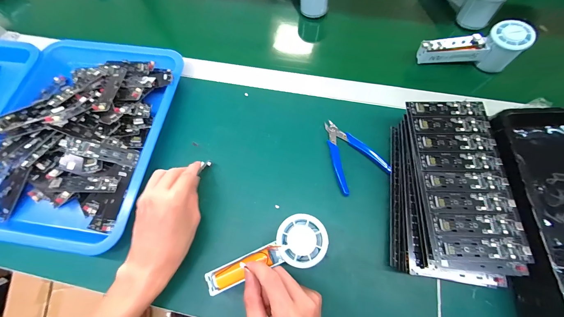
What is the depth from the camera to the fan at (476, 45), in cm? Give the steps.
Edges: (417, 63), (536, 33)
Real size across the line of sight ~ 20.9 cm
Apparent size = sqrt((536 - 417)**2 + (63 - 33)**2) = 123 px
Focal length ~ 240 px
Depth = focal length * real size / apparent size = 240 * 20.9 / 123 = 40.8 cm
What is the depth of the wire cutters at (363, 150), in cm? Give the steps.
Edges: (325, 122), (390, 173)
Real size across the line of sight ~ 12.4 cm
Apparent size = sqrt((390 - 325)**2 + (173 - 122)**2) = 83 px
Depth = focal length * real size / apparent size = 240 * 12.4 / 83 = 35.9 cm
